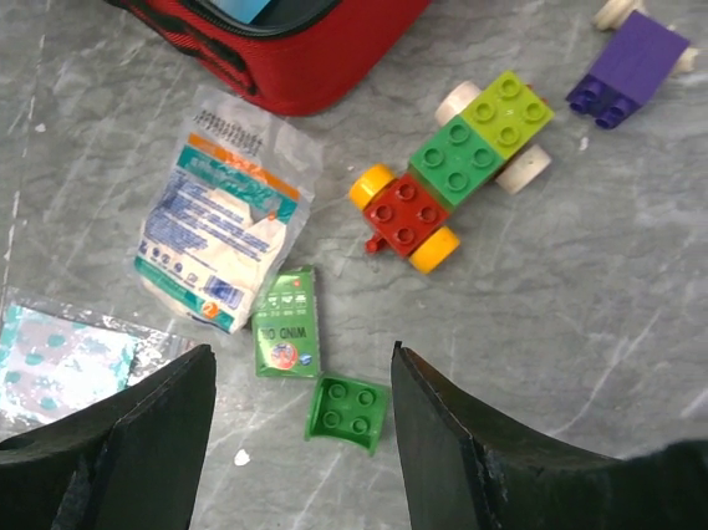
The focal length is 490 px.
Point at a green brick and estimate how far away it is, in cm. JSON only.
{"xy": [507, 115], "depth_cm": 22.8}
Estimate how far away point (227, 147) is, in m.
0.28
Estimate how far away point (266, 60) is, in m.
0.22
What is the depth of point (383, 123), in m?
0.28
